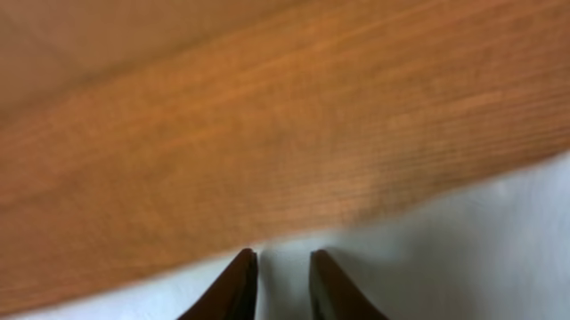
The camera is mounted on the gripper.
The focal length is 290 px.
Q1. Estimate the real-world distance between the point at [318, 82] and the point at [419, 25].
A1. 0.054 metres.

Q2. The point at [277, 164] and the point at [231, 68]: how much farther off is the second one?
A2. 0.029 metres.

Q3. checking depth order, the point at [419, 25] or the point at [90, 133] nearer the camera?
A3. The point at [419, 25].

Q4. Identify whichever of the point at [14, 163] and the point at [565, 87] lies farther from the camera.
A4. The point at [14, 163].

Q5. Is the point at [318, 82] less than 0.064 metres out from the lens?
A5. No.

